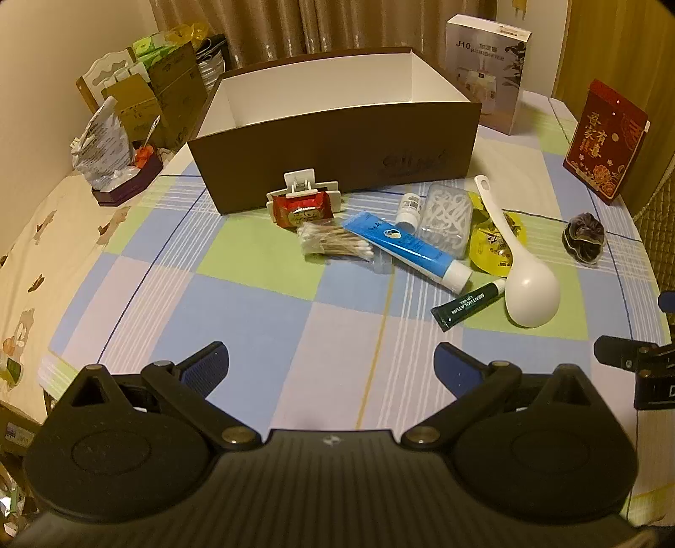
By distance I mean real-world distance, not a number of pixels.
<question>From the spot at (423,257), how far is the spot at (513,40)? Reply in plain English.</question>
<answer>I'd say 38.0 centimeters.</answer>
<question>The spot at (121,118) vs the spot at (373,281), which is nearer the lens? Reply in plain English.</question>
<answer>That's the spot at (373,281).</answer>
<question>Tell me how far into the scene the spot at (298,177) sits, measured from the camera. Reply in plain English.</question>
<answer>It's roughly 35.4 centimeters from the lens.</answer>
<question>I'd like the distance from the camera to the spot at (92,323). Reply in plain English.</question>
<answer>The camera is 30.6 centimeters from the spot at (92,323).</answer>
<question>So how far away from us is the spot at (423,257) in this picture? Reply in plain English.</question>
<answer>That's 29.0 centimeters.</answer>
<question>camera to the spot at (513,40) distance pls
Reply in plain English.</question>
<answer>That's 31.8 centimeters.</answer>
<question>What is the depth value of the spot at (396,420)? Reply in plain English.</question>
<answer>Looks like 22.9 centimeters.</answer>
